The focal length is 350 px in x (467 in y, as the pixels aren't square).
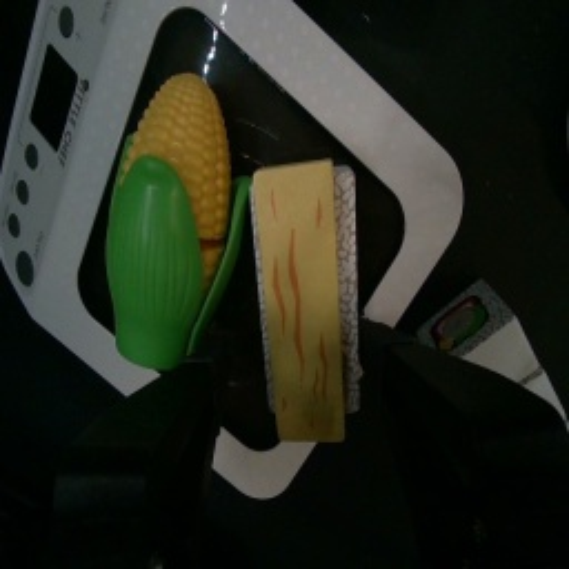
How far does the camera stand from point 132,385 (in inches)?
6.36

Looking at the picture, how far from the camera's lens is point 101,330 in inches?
6.11

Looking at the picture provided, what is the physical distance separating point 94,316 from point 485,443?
5.99 inches

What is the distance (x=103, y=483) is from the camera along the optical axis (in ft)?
0.227

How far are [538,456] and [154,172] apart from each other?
105 mm

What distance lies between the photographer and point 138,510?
69 millimetres

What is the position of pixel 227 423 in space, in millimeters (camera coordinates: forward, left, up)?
(167, 28, -49)

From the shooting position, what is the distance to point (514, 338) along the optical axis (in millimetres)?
131

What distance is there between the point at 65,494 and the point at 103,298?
9.7 cm

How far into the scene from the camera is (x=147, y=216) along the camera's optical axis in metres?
0.098

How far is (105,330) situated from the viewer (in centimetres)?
15.5

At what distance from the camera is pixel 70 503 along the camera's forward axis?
0.069 meters

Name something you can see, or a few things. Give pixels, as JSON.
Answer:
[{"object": "toy corn cob", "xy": [167, 234]}, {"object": "white kitchen scale", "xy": [423, 167]}, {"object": "egg sushi", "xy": [301, 292]}]

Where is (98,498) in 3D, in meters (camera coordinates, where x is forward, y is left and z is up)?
(0.069, 0.037, -0.032)
